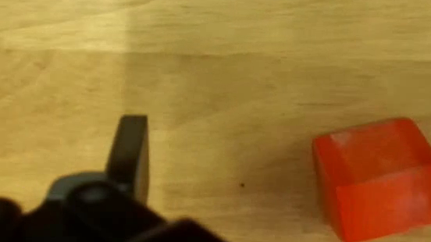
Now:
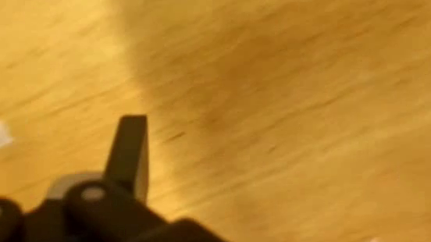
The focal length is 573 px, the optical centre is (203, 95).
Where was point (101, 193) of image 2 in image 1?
on the gripper
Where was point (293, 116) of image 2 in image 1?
out of view
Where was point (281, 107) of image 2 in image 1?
out of view
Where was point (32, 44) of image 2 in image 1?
out of view
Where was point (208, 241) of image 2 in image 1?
on the gripper
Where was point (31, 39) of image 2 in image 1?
out of view
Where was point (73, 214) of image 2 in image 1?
on the gripper
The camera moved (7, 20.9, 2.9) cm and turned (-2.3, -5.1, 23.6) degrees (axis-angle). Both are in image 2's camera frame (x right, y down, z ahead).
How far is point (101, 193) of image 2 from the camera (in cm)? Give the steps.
Match in image 1: it moves with the camera, so can't triangulate
Estimated depth ~ 11.4 cm
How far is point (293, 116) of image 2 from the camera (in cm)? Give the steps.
Match in image 1: out of view, so can't triangulate
Estimated depth ~ 27.3 cm
